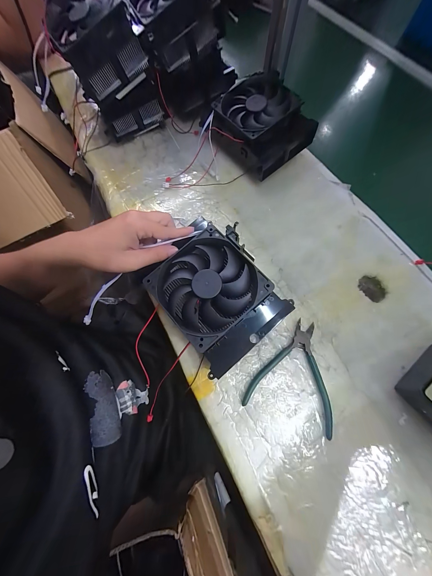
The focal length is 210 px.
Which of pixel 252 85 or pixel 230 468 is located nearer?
pixel 230 468

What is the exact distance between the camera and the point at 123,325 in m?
0.49

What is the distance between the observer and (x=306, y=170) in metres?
0.43

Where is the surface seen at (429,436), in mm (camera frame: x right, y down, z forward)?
(275, 191, 274)

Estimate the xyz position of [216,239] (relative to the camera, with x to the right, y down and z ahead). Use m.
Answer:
(0.000, -0.064, 0.283)

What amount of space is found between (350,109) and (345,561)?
89.2cm

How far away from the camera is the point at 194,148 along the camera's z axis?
1.514ft

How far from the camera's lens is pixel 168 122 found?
1.574ft

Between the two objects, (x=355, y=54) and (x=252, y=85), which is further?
(x=355, y=54)

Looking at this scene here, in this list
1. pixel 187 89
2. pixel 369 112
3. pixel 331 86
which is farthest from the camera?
pixel 331 86

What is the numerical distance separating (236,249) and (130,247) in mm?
131

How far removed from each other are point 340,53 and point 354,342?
792mm

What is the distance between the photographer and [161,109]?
453mm

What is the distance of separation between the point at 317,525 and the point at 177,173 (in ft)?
1.92

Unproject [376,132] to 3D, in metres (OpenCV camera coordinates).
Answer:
(0.440, -0.429, 0.586)

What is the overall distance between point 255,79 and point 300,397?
559 mm

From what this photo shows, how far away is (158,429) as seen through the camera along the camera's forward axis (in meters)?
0.41

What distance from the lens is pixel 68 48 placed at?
1.094ft

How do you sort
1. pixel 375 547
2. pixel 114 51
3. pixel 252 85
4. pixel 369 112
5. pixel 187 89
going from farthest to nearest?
pixel 369 112
pixel 187 89
pixel 252 85
pixel 114 51
pixel 375 547

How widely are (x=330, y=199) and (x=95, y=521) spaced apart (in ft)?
1.70

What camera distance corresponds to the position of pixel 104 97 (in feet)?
1.25

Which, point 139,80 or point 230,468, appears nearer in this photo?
point 230,468

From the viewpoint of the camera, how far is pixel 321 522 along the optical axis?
0.816 feet
